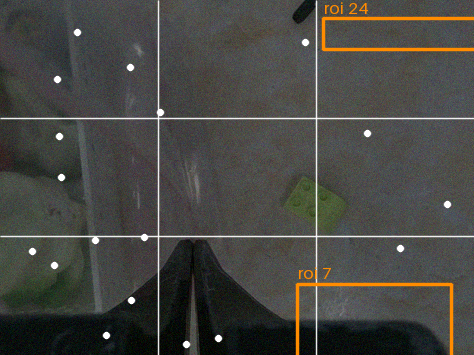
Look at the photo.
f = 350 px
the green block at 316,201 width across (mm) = 32
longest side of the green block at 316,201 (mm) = 48
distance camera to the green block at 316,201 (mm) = 301
